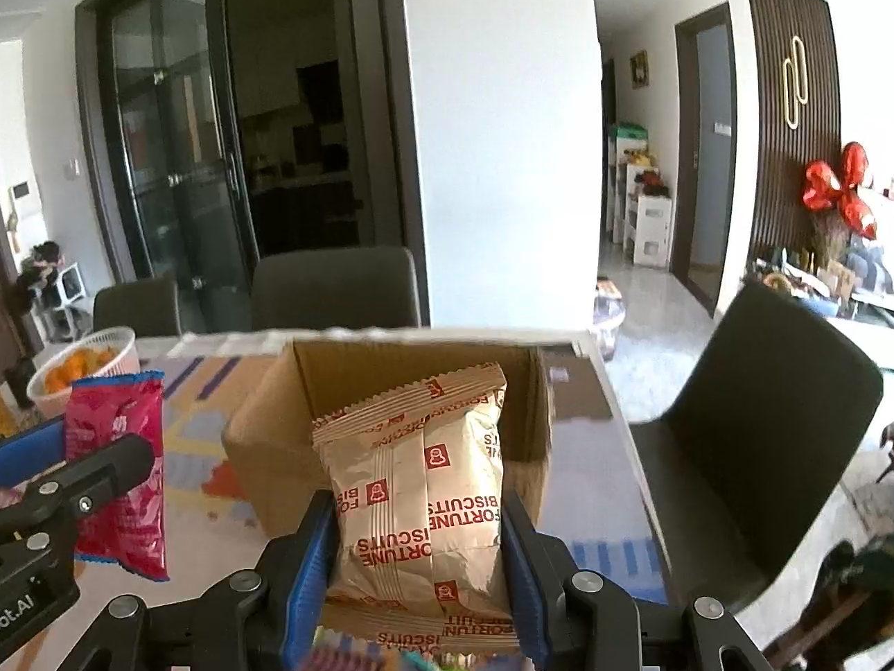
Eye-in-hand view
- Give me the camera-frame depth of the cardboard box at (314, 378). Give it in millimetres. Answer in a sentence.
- The z-distance from the camera to the cardboard box at (314, 378) is 417 mm.
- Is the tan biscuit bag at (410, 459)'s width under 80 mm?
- yep
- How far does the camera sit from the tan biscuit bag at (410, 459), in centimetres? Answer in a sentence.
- In camera coordinates, the tan biscuit bag at (410, 459) has a depth of 11.0 cm.
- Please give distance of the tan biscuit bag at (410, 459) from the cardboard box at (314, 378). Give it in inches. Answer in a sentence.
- The real-world distance between the tan biscuit bag at (410, 459) and the cardboard box at (314, 378) is approximately 12.7 in.
